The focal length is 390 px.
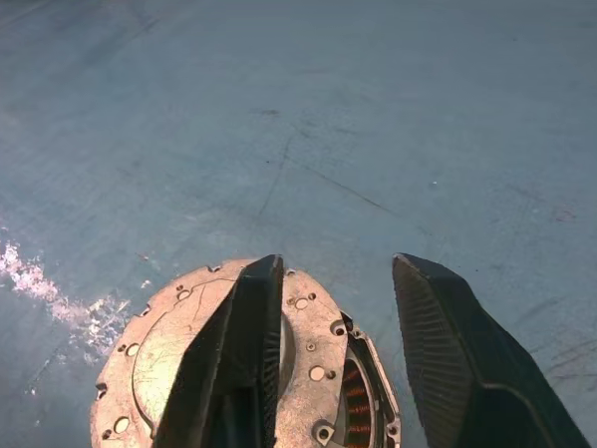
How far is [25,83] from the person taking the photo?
0.401 metres

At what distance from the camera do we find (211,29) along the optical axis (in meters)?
0.418

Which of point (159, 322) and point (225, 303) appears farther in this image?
point (159, 322)

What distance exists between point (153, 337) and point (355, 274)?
106 millimetres

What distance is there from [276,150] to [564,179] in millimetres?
176

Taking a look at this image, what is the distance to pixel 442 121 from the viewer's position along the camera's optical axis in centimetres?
26.8

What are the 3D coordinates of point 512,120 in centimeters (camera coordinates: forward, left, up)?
(25.7, -14.0, 6.8)

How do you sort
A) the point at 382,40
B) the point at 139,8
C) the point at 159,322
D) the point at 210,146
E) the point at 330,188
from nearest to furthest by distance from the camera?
the point at 159,322 < the point at 330,188 < the point at 210,146 < the point at 382,40 < the point at 139,8

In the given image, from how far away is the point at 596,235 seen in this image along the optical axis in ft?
0.641

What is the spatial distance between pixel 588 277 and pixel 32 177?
0.365 meters

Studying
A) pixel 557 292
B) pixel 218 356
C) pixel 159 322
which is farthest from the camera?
pixel 557 292

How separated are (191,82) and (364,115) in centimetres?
16.6

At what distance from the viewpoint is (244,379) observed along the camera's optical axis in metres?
0.061

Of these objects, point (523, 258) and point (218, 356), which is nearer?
point (218, 356)

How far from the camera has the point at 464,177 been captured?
0.762 feet

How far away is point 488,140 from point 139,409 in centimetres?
24.0

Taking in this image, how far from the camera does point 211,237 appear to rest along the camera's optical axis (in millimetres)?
235

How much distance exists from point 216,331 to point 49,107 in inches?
15.25

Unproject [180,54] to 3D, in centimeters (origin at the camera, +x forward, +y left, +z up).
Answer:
(39.2, 11.9, 17.1)

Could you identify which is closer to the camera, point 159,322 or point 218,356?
point 218,356

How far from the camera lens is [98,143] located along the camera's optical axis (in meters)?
0.312

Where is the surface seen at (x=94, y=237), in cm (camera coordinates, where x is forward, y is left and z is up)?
(24.9, 13.1, -0.9)

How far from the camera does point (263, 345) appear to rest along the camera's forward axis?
0.219 ft
